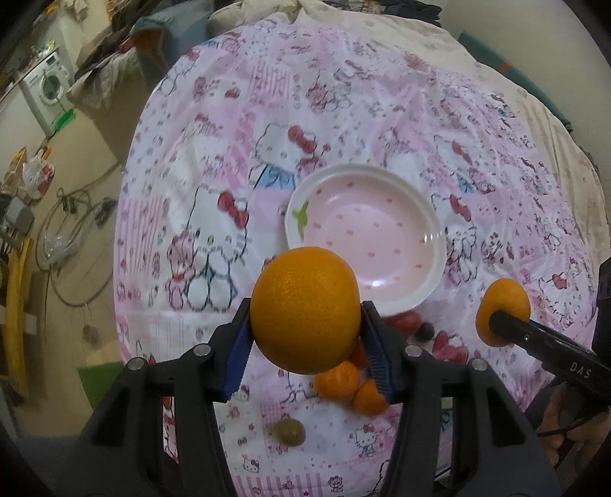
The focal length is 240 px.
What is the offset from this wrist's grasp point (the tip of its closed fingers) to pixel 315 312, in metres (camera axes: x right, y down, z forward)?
(0.003, -0.009, -0.044)

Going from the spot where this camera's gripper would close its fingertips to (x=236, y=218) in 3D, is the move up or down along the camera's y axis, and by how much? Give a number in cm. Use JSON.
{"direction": "up", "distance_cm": 6.4}

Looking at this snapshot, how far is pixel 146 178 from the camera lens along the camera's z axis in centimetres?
27.0

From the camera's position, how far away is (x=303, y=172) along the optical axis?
0.30 meters

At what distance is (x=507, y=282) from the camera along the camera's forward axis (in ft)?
0.47

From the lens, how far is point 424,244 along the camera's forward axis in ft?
0.91

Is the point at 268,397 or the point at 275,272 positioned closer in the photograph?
the point at 275,272

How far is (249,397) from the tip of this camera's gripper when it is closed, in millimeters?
127

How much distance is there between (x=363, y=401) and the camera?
0.571 ft

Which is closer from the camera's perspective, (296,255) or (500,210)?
(296,255)

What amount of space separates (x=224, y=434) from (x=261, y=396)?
0.06 meters

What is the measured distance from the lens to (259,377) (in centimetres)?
19.1

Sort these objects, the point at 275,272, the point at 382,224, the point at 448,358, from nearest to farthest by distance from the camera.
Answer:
1. the point at 275,272
2. the point at 448,358
3. the point at 382,224

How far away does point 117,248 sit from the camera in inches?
9.34

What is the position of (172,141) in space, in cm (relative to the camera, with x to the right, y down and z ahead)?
(-20.4, -15.7, 28.9)

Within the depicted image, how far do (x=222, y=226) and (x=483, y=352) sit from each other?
34.4cm

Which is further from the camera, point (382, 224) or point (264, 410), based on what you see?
point (382, 224)

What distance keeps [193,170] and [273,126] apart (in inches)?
5.79

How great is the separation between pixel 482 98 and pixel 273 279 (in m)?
0.91

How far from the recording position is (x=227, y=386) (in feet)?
0.20

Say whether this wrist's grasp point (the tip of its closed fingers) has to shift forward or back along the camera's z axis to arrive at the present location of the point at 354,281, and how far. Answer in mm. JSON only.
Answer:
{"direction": "back", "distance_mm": 26}

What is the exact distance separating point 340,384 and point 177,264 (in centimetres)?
19.8

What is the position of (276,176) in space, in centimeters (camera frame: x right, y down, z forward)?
(-3.8, -8.6, 28.7)

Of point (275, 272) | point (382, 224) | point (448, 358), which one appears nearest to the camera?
point (275, 272)

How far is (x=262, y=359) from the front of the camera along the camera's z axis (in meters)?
0.20

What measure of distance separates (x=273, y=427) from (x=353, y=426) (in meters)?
0.08

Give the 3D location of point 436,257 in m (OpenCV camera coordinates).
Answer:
(0.159, 0.014, 0.257)
